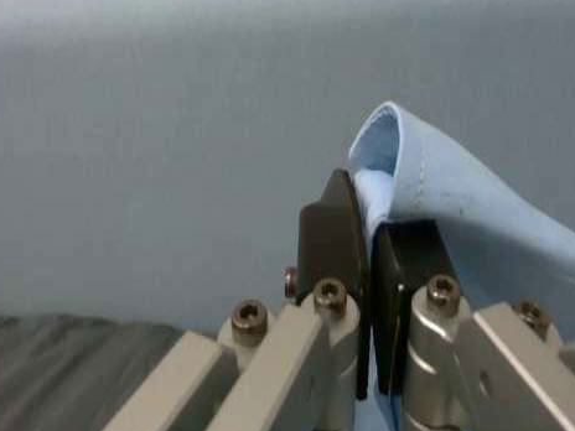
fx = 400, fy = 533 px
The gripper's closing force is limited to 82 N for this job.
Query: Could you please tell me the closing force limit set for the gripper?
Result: 82 N
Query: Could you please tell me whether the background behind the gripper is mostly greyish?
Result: Yes, it is.
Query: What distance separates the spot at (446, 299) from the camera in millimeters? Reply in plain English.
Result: Looking through the camera, the spot at (446, 299) is about 86 mm away.
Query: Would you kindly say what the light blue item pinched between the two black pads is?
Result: It is a piece of fabric with a folded edge.
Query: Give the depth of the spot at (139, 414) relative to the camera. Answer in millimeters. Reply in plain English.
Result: The estimated depth of the spot at (139, 414) from the camera is 67 mm.
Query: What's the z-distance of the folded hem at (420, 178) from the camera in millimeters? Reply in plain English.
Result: In camera coordinates, the folded hem at (420, 178) has a depth of 108 mm.
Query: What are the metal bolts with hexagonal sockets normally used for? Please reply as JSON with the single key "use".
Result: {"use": "fastening parts together"}
